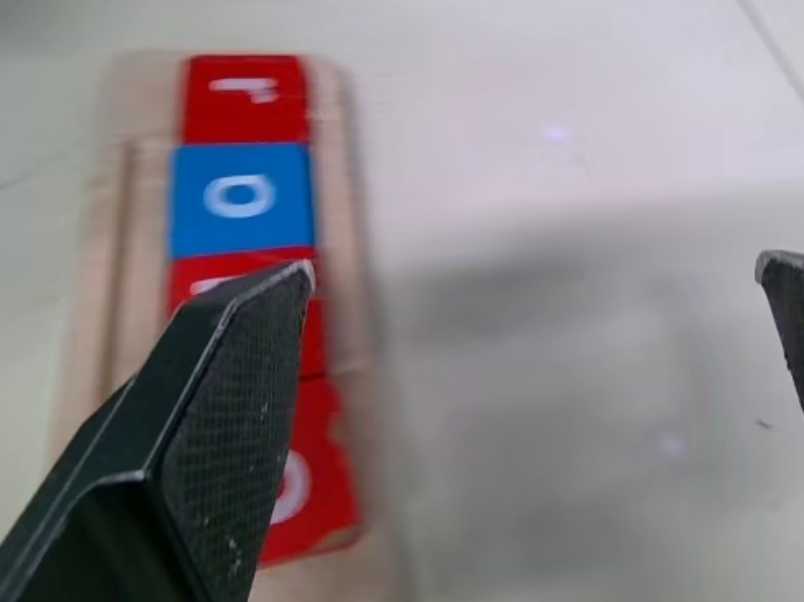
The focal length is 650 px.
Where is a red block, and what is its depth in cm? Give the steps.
Pixel: (240, 97)
Edges: (184, 100), (307, 100)
Apparent span = 307 - 184 = 123 px
Physical span ~ 3.1 cm
Depth = focal length * physical span / apparent span = 650 * 3.1 / 123 = 16.4 cm
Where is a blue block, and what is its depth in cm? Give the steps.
Pixel: (240, 197)
Edges: (169, 203), (310, 194)
Apparent span = sqrt((310 - 169)**2 + (203 - 194)**2) = 141 px
Physical span ~ 3.2 cm
Depth = focal length * physical span / apparent span = 650 * 3.2 / 141 = 14.8 cm
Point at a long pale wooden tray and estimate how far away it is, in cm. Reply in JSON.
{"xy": [332, 599], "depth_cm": 11.8}
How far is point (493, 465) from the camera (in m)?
0.140
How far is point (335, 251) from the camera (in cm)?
15.9
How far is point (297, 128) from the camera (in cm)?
16.8
